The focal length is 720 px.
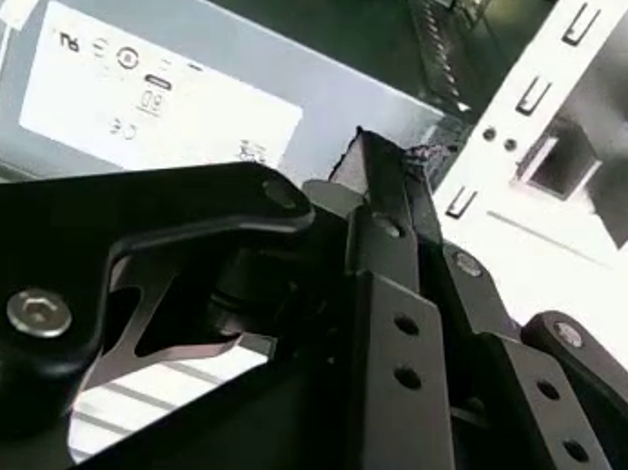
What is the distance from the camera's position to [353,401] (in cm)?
7.7

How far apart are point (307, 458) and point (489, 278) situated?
0.200 feet

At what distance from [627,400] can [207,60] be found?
0.486ft

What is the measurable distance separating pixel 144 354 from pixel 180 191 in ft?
0.078

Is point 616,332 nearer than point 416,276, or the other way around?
point 416,276

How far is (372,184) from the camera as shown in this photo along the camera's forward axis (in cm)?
13.7

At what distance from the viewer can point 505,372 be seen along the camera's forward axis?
0.308 ft

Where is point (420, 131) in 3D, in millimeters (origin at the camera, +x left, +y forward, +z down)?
(-32, 215, -31)

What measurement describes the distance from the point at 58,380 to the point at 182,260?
31 mm

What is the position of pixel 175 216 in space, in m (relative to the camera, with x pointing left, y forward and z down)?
(0.019, 0.097, -0.002)

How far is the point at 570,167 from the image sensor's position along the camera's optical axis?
353 millimetres

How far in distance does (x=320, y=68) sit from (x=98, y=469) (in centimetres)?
15.8

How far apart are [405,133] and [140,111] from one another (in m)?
0.080

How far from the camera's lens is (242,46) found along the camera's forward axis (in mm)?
204

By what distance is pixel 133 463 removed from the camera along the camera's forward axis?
0.223ft

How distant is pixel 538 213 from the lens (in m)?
0.409

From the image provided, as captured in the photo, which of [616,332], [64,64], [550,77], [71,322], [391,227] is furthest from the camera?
[616,332]

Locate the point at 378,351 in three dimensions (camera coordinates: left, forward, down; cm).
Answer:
(-0.8, 8.5, 1.4)

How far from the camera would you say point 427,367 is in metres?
0.087

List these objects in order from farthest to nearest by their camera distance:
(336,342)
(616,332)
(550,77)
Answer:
(616,332) > (550,77) > (336,342)

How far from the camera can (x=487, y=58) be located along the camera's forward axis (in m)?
0.259

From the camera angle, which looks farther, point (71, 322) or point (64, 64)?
point (64, 64)

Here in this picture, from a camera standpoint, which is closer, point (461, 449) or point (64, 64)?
point (461, 449)
